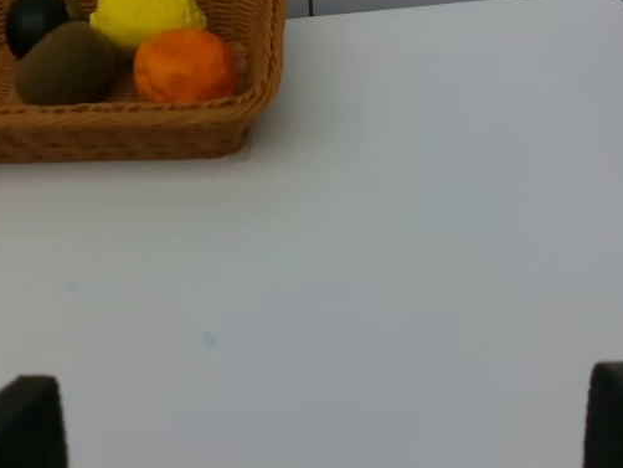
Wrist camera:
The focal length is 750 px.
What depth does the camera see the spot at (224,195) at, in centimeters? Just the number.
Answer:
52.3
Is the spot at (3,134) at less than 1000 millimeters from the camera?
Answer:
yes
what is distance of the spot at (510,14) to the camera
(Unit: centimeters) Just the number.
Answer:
64.8
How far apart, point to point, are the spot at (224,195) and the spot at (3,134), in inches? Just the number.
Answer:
6.1
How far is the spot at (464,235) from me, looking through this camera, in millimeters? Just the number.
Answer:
491
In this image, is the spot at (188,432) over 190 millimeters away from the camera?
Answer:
yes
